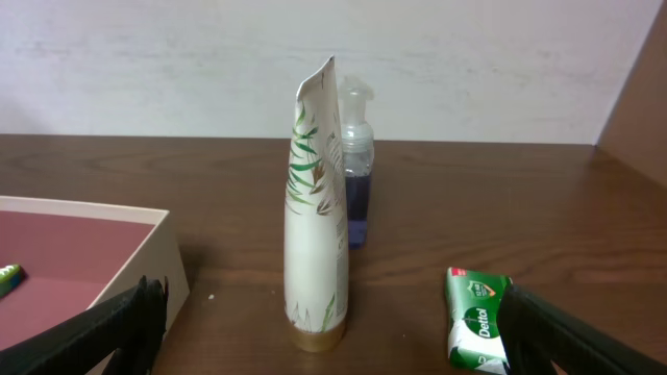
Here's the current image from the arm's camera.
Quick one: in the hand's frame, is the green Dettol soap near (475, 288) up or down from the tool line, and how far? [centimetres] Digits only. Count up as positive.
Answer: -13
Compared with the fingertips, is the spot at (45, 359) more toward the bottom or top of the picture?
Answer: bottom
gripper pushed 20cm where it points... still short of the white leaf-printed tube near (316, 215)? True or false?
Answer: false
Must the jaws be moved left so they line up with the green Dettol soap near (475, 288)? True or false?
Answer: false
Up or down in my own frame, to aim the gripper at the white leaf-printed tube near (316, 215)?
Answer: down
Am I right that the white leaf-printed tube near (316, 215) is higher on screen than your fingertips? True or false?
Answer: true
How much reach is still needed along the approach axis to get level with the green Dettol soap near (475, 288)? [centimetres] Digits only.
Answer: 16
